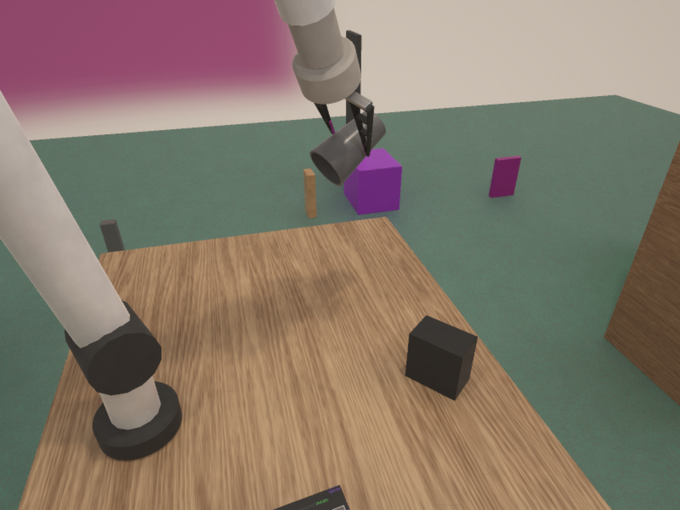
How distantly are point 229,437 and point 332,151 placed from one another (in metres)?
0.41

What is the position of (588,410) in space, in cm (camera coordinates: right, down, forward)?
(86.3, 54.2, 162.2)

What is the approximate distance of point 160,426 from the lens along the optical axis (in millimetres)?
601

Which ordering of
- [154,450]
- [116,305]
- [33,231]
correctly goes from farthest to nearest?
[154,450]
[116,305]
[33,231]

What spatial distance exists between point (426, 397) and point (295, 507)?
0.844 feet

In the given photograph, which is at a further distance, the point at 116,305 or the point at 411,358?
the point at 411,358

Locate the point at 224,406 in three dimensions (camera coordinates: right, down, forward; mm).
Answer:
(-165, 218, 670)

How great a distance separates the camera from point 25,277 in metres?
2.33

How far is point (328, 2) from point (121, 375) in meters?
0.47

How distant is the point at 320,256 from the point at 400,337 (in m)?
0.30

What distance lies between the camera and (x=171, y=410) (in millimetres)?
622

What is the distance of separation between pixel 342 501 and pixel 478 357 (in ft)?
1.12

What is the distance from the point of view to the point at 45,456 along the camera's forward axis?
0.60 meters

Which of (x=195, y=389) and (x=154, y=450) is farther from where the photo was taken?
(x=195, y=389)

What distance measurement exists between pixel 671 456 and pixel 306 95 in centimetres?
163.6

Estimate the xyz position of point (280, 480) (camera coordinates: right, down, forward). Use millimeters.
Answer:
(-74, 277, 574)

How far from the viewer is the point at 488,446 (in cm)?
61.3

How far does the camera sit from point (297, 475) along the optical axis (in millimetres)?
579

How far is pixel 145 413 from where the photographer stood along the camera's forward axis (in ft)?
1.96

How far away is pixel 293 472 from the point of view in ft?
1.91

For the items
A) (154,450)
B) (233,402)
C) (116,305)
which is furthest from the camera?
(233,402)

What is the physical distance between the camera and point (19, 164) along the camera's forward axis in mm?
402
